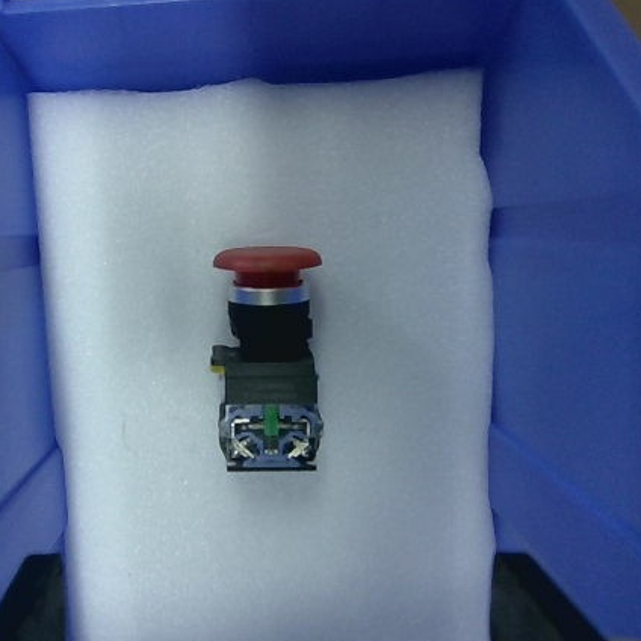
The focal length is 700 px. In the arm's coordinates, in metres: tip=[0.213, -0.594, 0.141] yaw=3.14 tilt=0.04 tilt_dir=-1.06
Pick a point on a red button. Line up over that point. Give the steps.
Red button: at (266, 390)
Spot straight below the gripper: (271, 458)
Error right in the picture: about -0.001 m
Error up in the picture: about 0.024 m
Picture right, in the arm's axes = (cos(yaw), sin(yaw)) = (cos(3.14), sin(3.14)) = (-1.000, 0.002)
Picture up, in the arm's axes = (-sin(yaw), cos(yaw)) = (-0.002, -1.000)
Move = error right * picture right + error up * picture up = -0.001 * (-1.000, 0.002) + 0.024 * (-0.002, -1.000) = (0.001, -0.024) m
New position = tip + move = (0.213, -0.594) + (0.001, -0.024) = (0.214, -0.618) m
Distance to move = sqrt(0.001^2 + (-0.024)^2) = 0.024 m
Lined up already (within 0.02 m)? 0.024 >= 0.02, so no
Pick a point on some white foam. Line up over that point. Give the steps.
White foam: at (118, 251)
Spot straight below the gripper: (271, 458)
Error right in the picture: about -0.057 m
Error up in the picture: about 0.075 m
Picture right, in the arm's axes = (cos(yaw), sin(yaw)) = (cos(3.14), sin(3.14)) = (-1.000, 0.002)
Picture up, in the arm's axes = (-sin(yaw), cos(yaw)) = (-0.002, -1.000)
Move = error right * picture right + error up * picture up = -0.057 * (-1.000, 0.002) + 0.075 * (-0.002, -1.000) = (0.057, -0.075) m
New position = tip + move = (0.213, -0.594) + (0.057, -0.075) = (0.270, -0.669) m
Distance to move = sqrt(0.057^2 + (-0.075)^2) = 0.094 m
Lined up already (within 0.02 m)? 0.094 >= 0.02, so no
